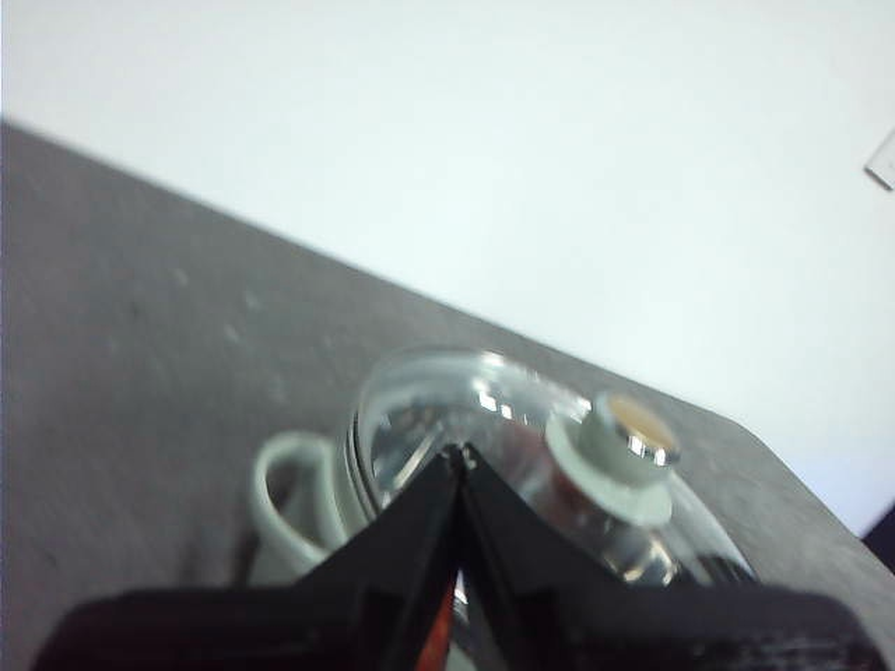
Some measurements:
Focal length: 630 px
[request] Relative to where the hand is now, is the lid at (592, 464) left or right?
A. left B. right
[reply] B. right
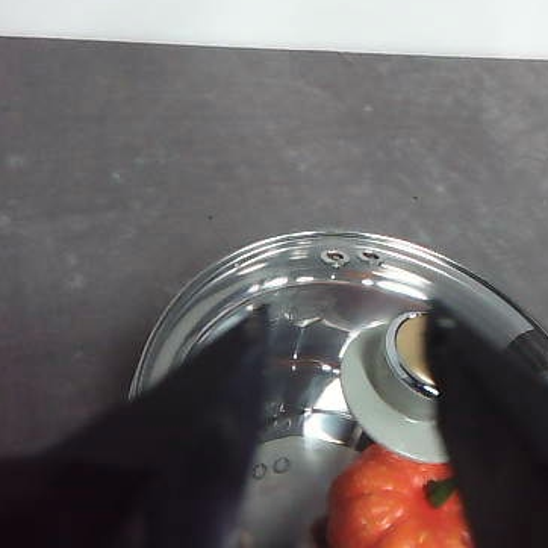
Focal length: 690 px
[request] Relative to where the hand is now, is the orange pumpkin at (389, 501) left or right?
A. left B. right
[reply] B. right
